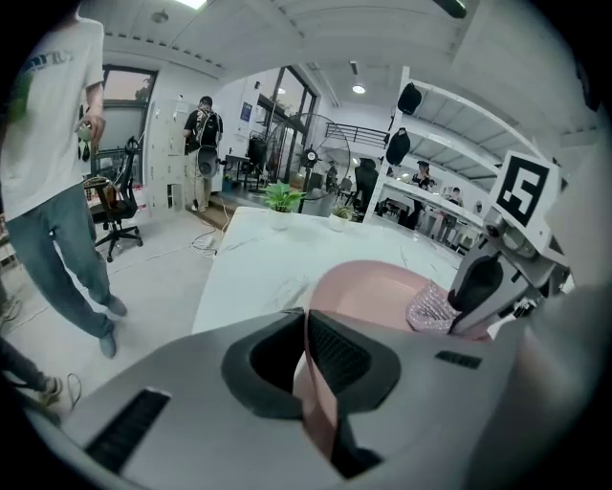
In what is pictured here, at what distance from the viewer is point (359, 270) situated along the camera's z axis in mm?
196

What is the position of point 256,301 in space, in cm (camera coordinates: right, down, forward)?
(-5.2, 6.5, 14.2)

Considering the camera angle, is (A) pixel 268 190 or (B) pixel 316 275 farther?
(A) pixel 268 190

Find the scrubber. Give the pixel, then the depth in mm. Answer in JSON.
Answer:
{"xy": [432, 309], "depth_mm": 129}

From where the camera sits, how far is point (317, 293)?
0.461 feet

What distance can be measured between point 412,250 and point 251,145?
13.577 feet

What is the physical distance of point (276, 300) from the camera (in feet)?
0.494

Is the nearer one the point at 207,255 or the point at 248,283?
the point at 248,283

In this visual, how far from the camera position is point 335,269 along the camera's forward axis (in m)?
0.170

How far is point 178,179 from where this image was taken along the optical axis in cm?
184.4

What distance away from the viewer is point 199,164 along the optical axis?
1663 mm

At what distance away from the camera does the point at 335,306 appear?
0.495 ft

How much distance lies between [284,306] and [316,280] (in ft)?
0.214

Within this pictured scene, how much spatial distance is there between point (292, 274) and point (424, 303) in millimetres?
182

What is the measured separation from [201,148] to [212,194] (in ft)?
3.904

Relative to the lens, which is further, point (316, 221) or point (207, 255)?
point (207, 255)

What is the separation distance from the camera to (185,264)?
1119mm

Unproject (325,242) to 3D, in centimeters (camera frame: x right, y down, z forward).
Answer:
(4.6, 0.3, 32.2)
